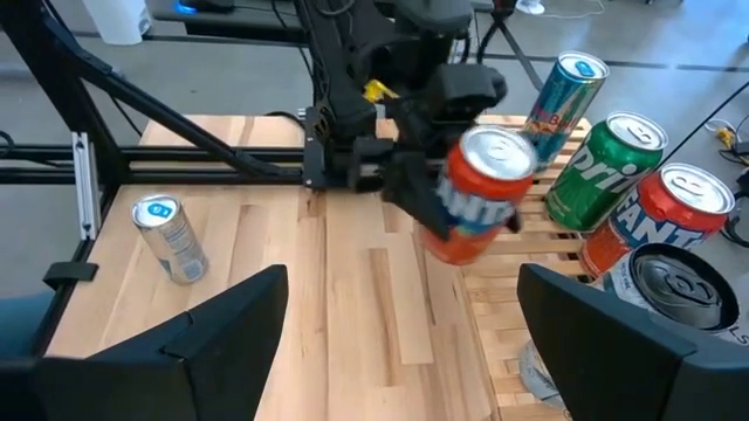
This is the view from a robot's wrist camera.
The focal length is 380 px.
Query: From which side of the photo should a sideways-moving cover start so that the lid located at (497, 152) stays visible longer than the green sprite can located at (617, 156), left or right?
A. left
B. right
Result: B
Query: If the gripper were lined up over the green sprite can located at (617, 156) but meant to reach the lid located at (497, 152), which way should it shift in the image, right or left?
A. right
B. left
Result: B
